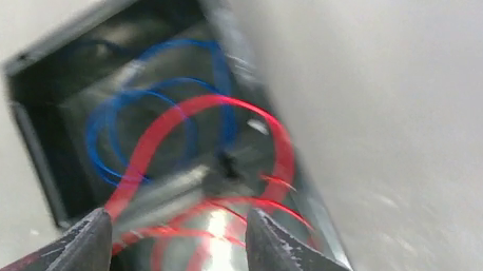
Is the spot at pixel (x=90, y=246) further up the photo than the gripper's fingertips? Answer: no
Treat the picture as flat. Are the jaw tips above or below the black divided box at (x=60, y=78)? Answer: below
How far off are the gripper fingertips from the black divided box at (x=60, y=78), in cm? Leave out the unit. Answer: 18.8
